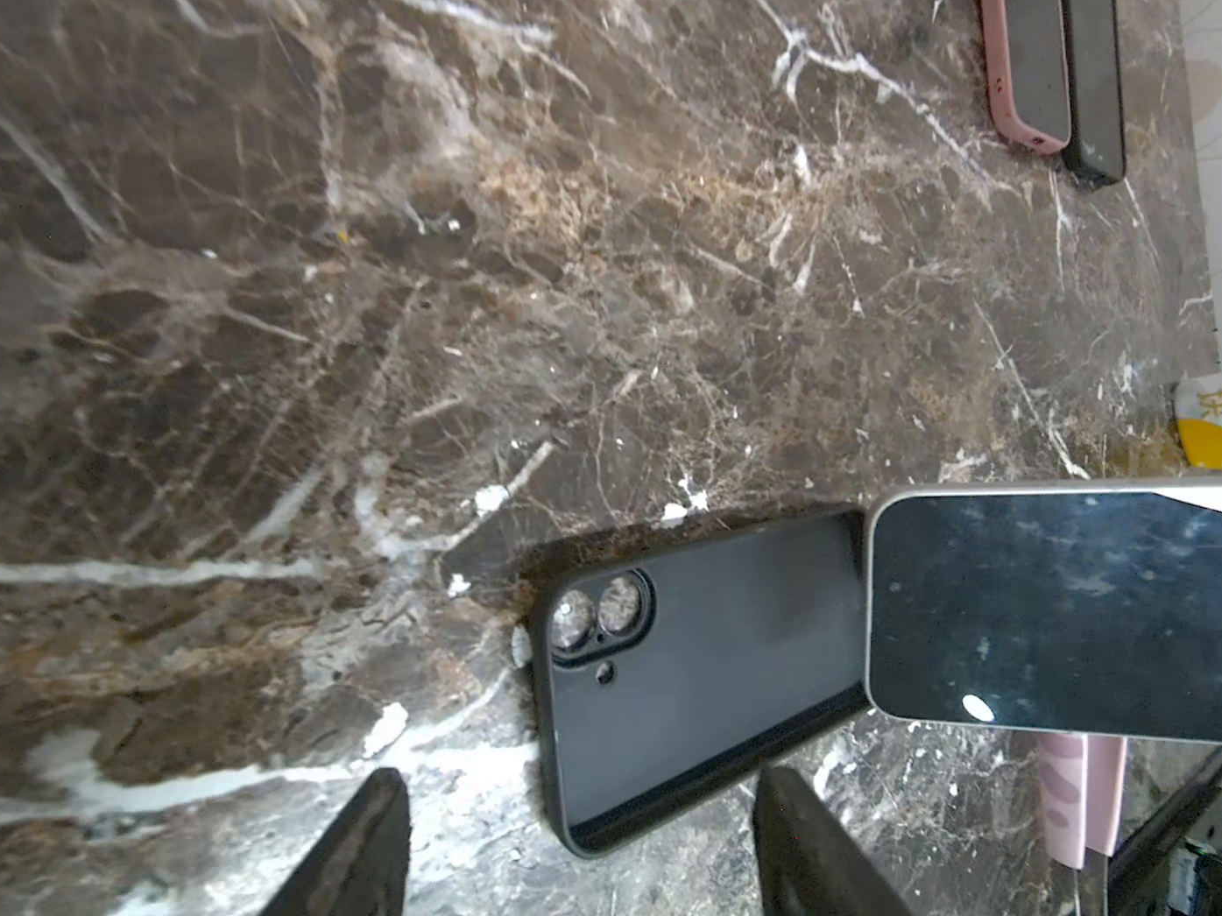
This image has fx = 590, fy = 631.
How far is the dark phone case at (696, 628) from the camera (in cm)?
18.5
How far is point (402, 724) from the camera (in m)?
0.14
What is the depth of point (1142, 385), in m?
0.41
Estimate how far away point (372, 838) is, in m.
0.08
